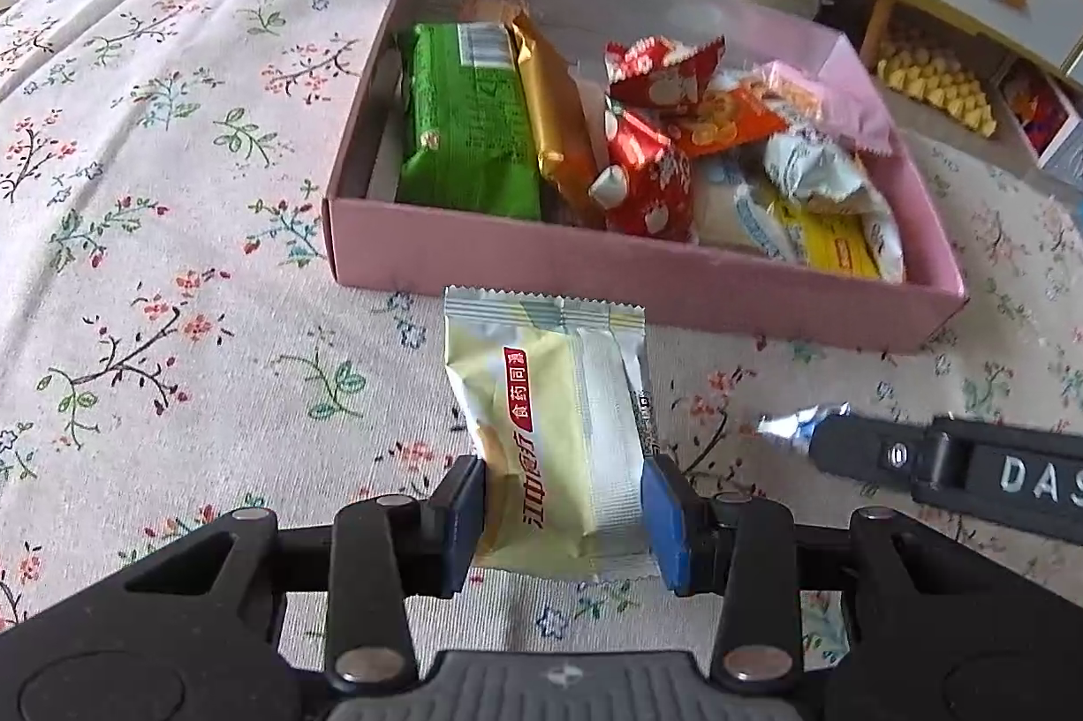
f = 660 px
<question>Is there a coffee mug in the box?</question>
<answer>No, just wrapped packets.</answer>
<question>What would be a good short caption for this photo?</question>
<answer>Robot gripper handling snacks on floral fabric</answer>
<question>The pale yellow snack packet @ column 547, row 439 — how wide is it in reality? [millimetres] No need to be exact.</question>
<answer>42</answer>
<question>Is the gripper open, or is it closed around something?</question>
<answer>It is closed around a wrapped packet, with its jaws held apart by the packet's width.</answer>
